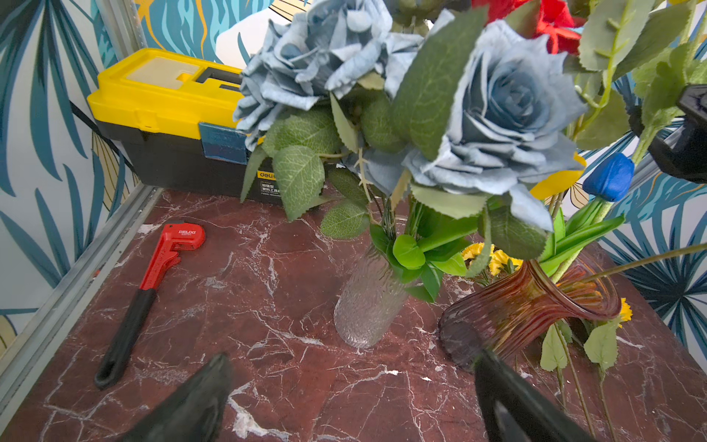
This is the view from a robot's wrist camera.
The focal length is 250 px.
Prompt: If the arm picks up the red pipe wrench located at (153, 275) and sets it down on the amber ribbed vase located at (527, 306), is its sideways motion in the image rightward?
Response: yes

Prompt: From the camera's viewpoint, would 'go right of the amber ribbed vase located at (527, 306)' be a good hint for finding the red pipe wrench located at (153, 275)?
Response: no

